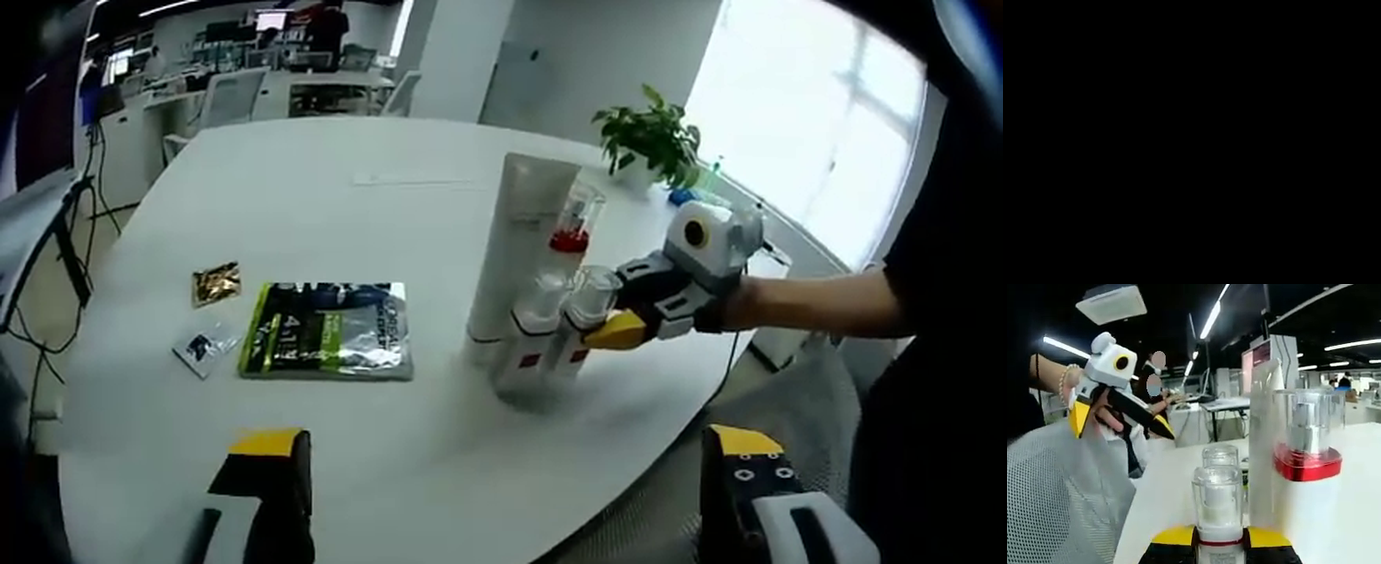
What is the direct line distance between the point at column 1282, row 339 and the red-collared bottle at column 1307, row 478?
roughly 5302 millimetres
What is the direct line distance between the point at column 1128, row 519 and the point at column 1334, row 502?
roughly 273 millimetres
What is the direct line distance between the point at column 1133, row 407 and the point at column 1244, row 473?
roughly 250 millimetres
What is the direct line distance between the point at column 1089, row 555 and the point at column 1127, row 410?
roughly 234 millimetres
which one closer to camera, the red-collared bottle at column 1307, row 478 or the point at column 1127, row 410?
the red-collared bottle at column 1307, row 478
